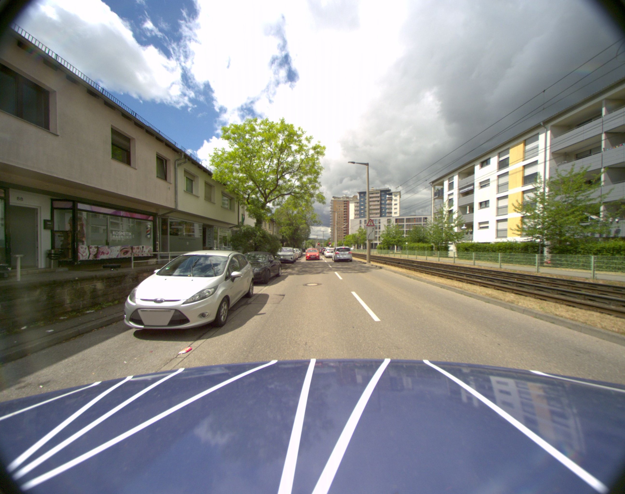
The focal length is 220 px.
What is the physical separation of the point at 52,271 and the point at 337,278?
34.9 ft

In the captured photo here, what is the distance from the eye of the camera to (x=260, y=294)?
8043 millimetres

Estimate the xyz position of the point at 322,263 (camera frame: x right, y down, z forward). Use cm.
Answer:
(81, 135, 2163)

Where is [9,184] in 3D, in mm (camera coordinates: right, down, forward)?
(-8592, -1815, 6192)

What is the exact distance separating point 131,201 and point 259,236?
7.37 metres

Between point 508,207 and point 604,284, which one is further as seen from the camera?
point 508,207

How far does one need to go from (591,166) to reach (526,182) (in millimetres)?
5670

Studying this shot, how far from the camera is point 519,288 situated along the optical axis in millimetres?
8998

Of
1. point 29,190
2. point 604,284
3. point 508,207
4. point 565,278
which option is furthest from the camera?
point 508,207

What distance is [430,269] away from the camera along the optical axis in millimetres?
15887

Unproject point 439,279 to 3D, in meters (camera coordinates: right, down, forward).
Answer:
(6.34, 1.51, 11.05)

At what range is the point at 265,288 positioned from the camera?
9.12 metres

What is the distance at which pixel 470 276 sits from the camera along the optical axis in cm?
1195

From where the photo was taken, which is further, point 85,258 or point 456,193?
point 456,193

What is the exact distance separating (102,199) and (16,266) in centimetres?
692

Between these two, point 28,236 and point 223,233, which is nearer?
point 28,236

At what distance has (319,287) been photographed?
8792 millimetres

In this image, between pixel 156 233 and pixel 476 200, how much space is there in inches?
1450

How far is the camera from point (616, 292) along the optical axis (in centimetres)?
826

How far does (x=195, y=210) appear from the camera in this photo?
46.0 feet

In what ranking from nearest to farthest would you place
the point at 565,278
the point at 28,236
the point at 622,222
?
1. the point at 28,236
2. the point at 565,278
3. the point at 622,222

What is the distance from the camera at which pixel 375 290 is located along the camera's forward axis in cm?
804

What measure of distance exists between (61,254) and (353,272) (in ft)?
41.1
